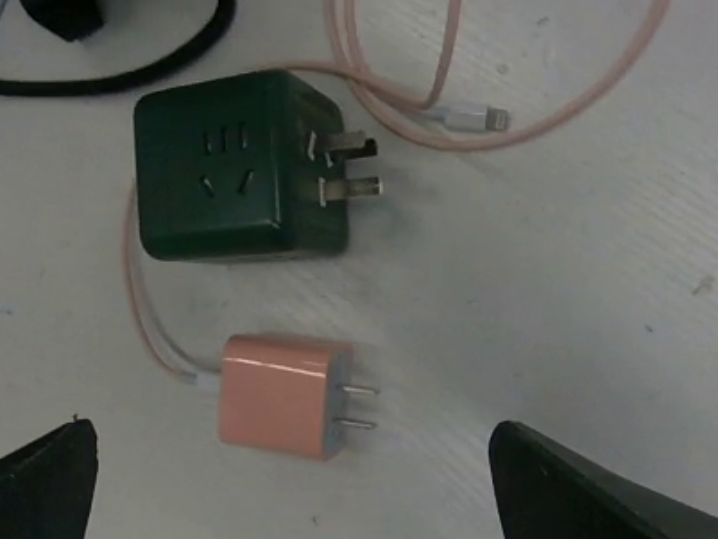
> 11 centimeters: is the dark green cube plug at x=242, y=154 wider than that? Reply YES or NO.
NO.
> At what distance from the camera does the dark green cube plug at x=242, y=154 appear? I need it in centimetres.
Roughly 21.6 centimeters.
